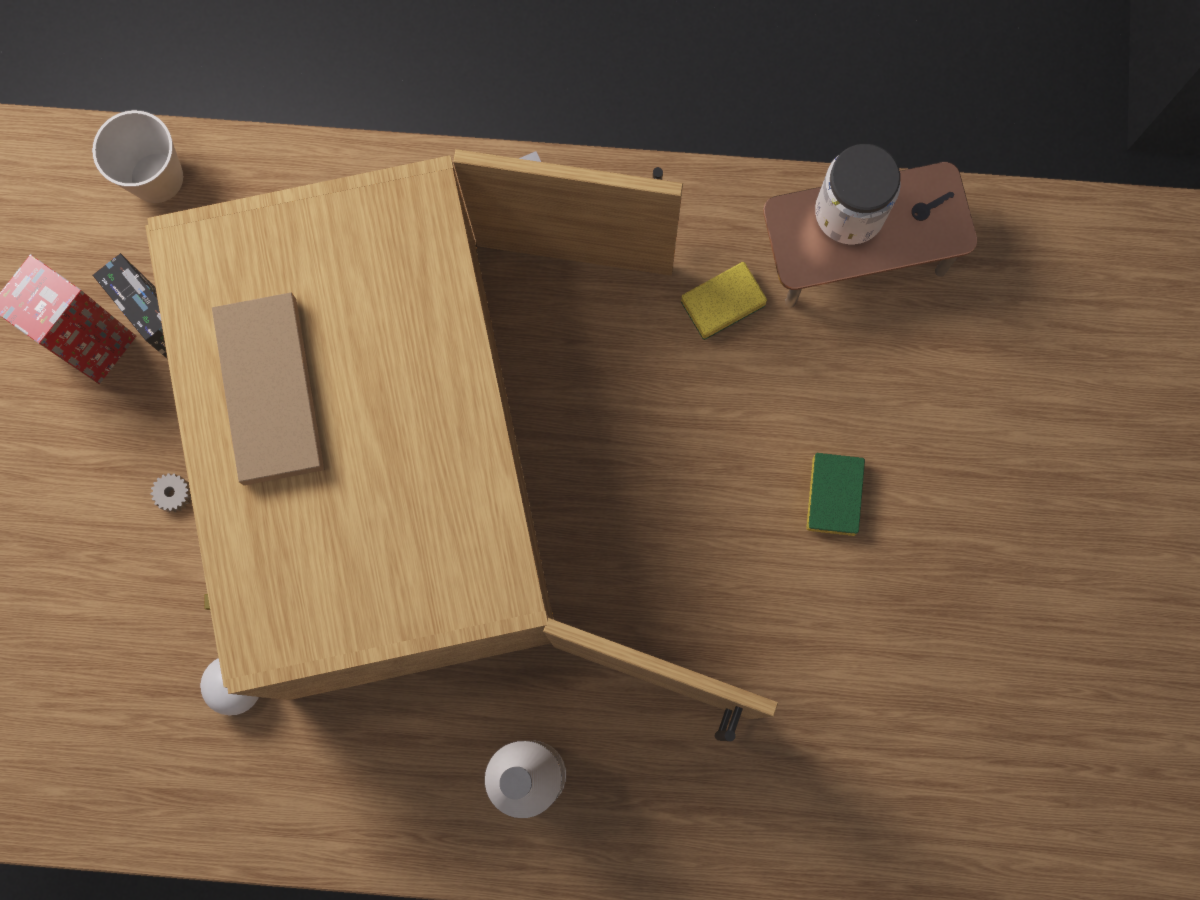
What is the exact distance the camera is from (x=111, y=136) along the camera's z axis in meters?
1.82

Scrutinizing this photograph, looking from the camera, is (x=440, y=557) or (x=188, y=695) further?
(x=188, y=695)

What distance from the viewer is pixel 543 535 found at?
1808 mm

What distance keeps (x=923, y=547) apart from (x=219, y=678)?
0.81 metres

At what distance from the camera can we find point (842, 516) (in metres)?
1.78

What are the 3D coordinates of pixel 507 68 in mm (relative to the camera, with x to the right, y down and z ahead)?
(-160, -661, 2709)

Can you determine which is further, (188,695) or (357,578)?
(188,695)

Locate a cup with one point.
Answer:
(138, 156)

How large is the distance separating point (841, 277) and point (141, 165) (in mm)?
850

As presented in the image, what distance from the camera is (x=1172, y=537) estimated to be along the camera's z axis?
180.0cm

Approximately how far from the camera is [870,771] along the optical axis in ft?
5.76

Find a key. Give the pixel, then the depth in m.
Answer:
[926,208], 1.766 m

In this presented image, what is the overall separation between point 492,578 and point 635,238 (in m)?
0.45

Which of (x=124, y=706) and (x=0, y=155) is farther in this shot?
(x=0, y=155)

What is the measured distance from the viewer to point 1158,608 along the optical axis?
1.78 metres

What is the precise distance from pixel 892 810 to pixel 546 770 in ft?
1.43

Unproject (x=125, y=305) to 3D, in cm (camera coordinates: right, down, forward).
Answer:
(-50.9, -15.5, 167.6)

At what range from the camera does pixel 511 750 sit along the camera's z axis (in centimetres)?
156.5

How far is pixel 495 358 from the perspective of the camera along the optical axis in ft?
6.01
